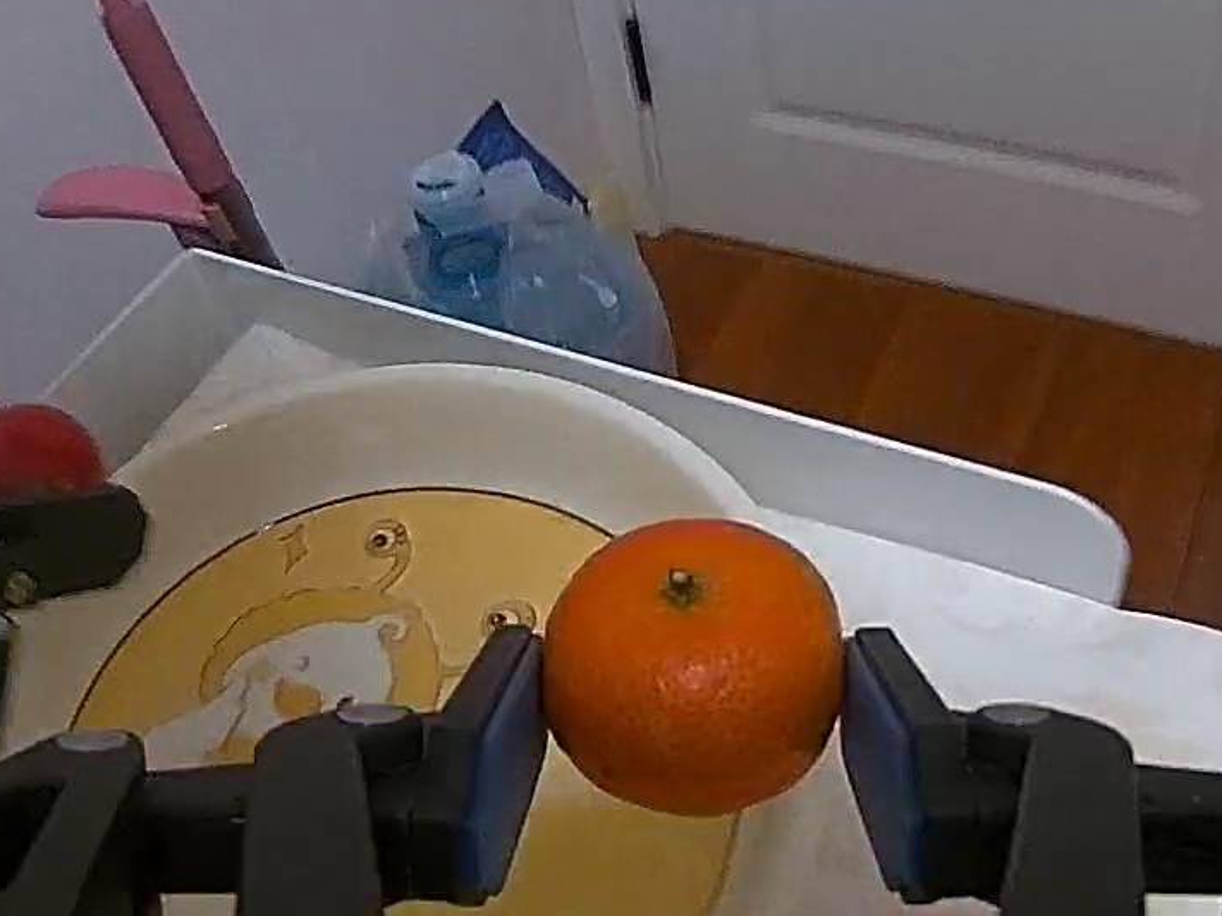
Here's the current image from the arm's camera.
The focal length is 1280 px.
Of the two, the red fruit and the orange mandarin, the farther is the red fruit.
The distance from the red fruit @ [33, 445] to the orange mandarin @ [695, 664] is 137 mm.
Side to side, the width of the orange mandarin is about 31 mm.
